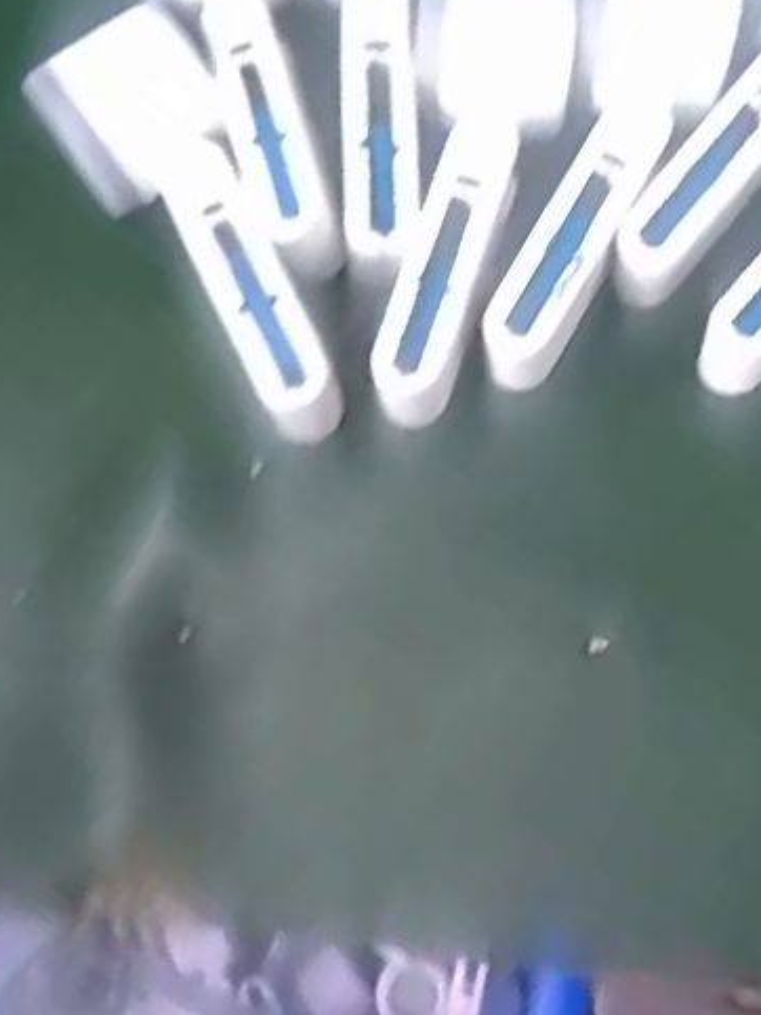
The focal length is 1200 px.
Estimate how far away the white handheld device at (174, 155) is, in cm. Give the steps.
Edges: (78, 39), (340, 420)
Physical size ≈ 15.8 cm
Size in the image = √((340 − 78)² + (420 − 39)²) = 462 px
Depth = focal length × physical size ÷ size in the image = 1200 × 15.8 ÷ 462 = 41.0 cm
